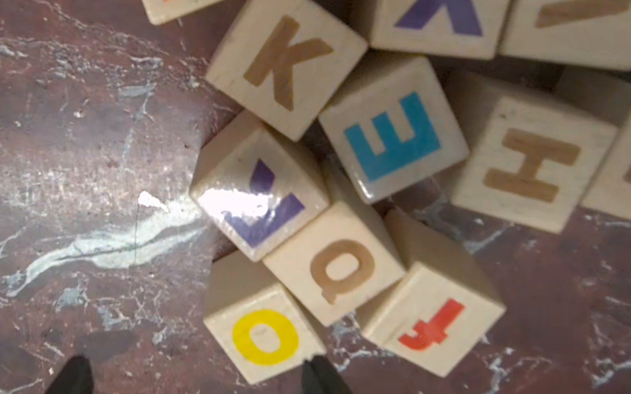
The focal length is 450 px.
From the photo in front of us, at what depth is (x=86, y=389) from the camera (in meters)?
0.089

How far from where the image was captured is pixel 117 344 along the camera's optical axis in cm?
18.7

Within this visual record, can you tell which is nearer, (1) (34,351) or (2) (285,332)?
(2) (285,332)

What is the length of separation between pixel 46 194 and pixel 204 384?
4.01 inches

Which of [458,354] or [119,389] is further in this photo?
[119,389]

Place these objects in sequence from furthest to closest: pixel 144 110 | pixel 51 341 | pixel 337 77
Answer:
pixel 51 341
pixel 144 110
pixel 337 77

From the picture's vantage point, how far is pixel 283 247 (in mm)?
139

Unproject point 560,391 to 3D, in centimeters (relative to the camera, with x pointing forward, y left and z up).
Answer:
(21.4, -8.7, -6.6)

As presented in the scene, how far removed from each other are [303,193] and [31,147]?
0.100 meters

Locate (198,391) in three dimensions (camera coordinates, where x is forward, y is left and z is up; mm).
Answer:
(202, 52, -77)

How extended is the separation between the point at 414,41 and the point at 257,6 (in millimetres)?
39

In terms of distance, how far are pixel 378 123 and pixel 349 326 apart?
9.3 cm

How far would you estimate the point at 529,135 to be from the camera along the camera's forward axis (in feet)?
0.427

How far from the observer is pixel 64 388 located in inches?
3.13

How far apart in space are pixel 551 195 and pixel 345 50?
6.5 cm

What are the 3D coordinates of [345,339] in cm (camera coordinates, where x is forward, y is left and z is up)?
(19.5, -0.9, -5.0)

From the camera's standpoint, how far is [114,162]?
0.496 feet

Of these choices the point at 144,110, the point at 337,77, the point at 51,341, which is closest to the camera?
the point at 337,77

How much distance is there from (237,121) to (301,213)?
35 mm

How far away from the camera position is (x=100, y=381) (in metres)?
0.195

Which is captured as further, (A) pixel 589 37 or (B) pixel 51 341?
(B) pixel 51 341

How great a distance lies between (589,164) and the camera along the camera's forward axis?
0.135 metres

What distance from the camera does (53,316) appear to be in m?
0.178
